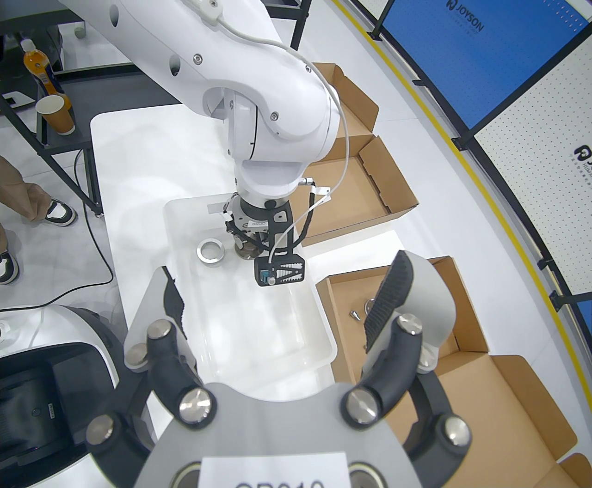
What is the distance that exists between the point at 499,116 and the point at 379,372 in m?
2.278

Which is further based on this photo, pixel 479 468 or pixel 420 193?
pixel 420 193

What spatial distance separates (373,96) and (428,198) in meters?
0.908

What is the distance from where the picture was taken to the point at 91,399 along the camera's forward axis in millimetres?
565

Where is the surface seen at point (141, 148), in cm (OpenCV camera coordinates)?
(-30.1, -19.3, 44.9)

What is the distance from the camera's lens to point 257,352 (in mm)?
378

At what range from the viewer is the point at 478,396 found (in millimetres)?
361

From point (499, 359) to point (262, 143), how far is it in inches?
22.18

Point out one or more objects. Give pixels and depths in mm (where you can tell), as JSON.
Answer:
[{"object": "ring", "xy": [211, 251]}, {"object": "black rack", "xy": [55, 138], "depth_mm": 633}]

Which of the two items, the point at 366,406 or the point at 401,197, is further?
the point at 401,197

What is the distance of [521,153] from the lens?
56.96 inches

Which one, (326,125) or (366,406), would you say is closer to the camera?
(366,406)

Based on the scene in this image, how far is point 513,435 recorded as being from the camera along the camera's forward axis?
0.325 metres

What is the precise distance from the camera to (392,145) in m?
1.571

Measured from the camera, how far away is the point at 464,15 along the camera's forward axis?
1.386 metres

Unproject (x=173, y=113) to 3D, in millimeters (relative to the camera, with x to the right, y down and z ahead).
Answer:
(-263, -294, 499)

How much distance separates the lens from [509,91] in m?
1.365

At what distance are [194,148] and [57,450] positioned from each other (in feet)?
2.626
